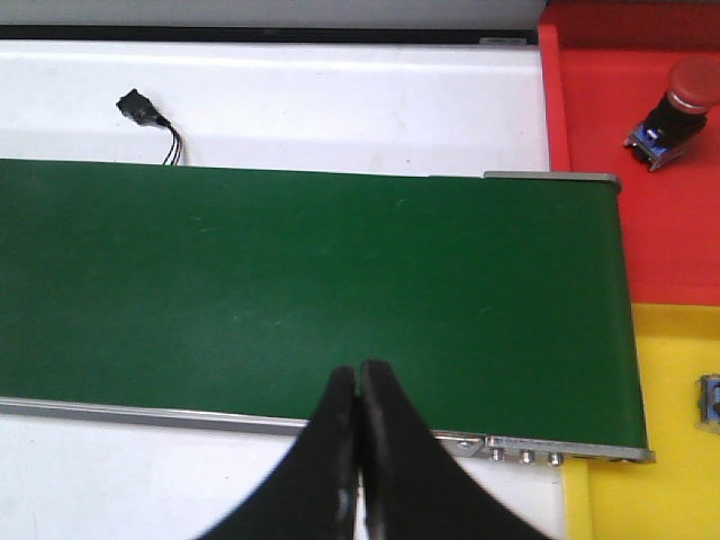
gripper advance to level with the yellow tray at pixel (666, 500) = 13.9 cm
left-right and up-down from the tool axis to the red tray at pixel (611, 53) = 20.2 cm to the right and 6.8 cm up
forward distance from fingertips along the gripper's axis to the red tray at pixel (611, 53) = 37.0 cm
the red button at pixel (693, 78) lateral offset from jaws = 20.4 cm to the right
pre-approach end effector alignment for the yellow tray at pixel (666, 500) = 16.9 cm to the right and 16.2 cm down
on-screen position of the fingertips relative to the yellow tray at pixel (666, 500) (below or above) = above
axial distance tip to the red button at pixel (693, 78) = 25.3 cm
